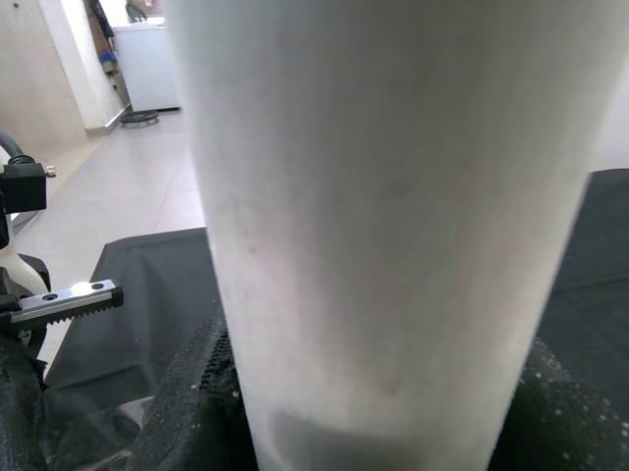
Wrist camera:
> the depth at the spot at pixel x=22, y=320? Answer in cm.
The camera is 23.0 centimetres from the spot at pixel x=22, y=320.
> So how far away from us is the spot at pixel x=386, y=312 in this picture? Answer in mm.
That's 50 millimetres.
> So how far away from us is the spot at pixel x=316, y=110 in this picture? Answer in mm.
Approximately 42 millimetres.
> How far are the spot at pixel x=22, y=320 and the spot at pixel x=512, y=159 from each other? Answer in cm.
Roughly 27.5 centimetres in a straight line.
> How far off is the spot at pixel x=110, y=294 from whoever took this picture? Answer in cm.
It's about 27.8 centimetres away.
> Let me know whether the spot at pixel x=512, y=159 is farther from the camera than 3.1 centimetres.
yes
